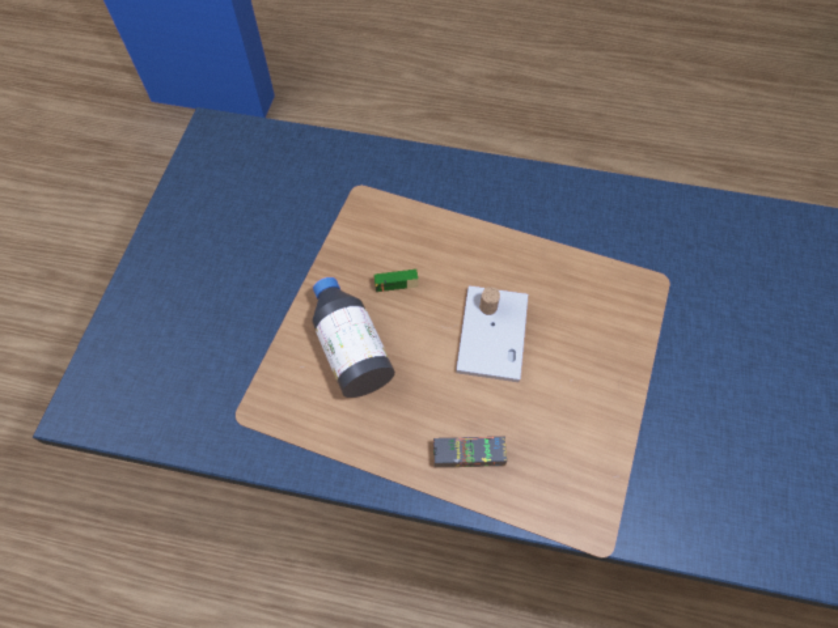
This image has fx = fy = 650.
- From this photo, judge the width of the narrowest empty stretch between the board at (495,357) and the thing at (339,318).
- 72 millimeters
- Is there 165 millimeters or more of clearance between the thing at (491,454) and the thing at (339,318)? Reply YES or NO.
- NO
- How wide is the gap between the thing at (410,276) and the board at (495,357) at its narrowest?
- 61 millimeters
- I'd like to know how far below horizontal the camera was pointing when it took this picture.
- 62°
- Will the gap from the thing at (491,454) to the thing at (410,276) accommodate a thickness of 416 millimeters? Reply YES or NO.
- NO
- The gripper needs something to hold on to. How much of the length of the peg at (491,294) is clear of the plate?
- 30 millimeters
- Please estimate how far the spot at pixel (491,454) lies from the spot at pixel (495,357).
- 117 millimeters
